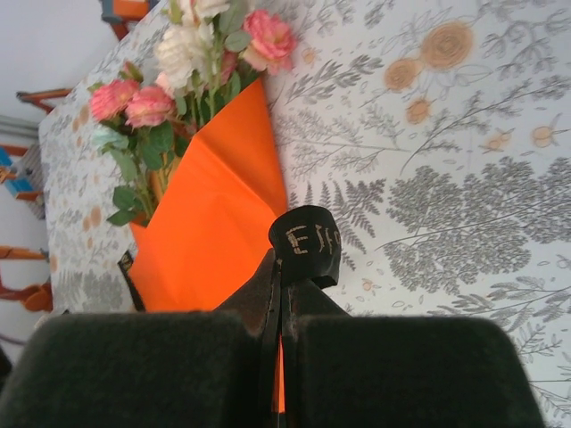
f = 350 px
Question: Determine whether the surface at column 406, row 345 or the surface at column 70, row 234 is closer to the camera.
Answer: The surface at column 406, row 345.

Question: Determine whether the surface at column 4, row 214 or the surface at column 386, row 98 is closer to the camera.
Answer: The surface at column 386, row 98.

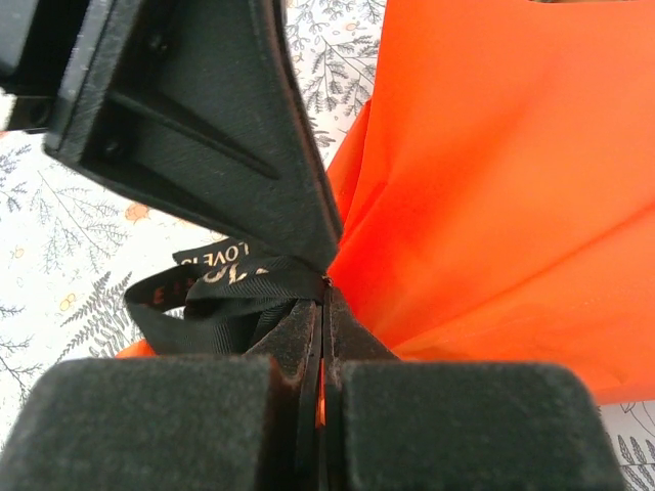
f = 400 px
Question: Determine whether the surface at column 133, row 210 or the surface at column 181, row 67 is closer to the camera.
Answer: The surface at column 181, row 67.

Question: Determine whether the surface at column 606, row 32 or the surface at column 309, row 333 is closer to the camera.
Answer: The surface at column 309, row 333.

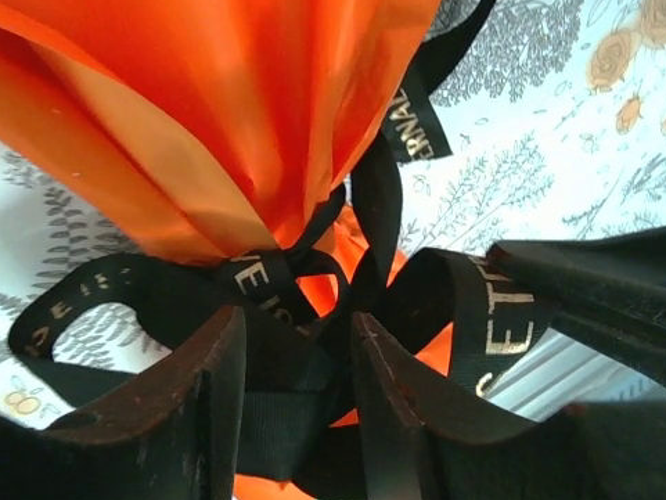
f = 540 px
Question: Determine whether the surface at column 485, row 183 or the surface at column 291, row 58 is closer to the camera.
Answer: The surface at column 291, row 58.

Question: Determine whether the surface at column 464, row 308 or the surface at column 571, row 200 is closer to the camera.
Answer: The surface at column 464, row 308.

